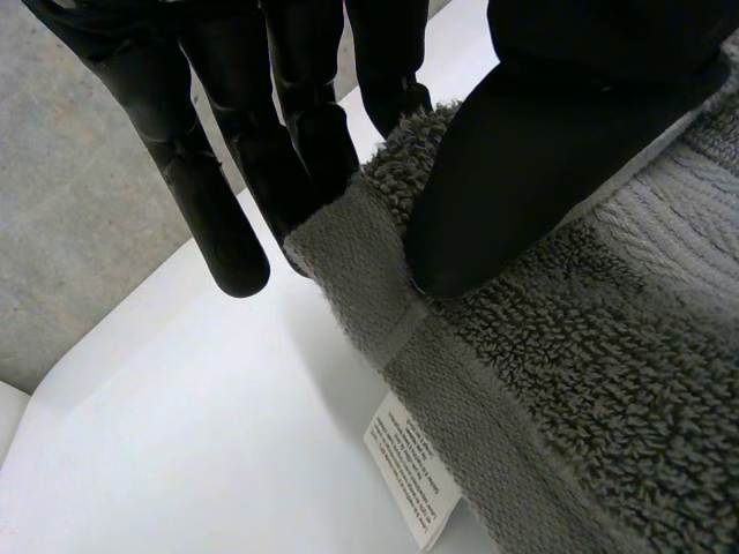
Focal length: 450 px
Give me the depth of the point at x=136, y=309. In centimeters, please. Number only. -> 45.4
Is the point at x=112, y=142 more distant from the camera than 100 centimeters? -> no
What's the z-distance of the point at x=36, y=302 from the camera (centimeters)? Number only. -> 47.7
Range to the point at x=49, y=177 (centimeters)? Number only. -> 44.0
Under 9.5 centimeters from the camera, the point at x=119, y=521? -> no
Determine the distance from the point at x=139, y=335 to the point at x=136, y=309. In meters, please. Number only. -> 0.068
